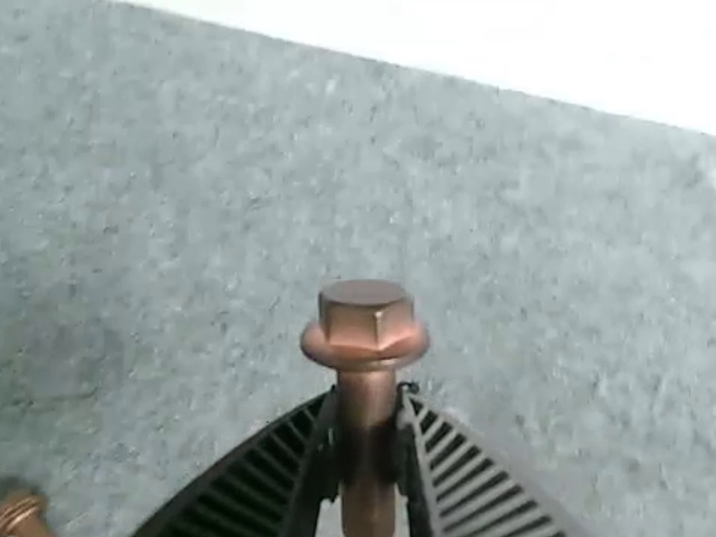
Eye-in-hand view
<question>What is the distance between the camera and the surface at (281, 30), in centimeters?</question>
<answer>41.7 cm</answer>
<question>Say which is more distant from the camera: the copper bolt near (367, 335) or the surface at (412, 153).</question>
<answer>The surface at (412, 153)</answer>
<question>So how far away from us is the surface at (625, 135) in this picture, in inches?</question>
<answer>16.1 in</answer>
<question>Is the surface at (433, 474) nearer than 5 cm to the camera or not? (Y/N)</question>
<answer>N</answer>
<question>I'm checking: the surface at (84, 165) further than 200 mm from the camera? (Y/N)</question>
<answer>Y</answer>
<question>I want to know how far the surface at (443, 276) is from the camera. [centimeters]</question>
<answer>34.0 cm</answer>
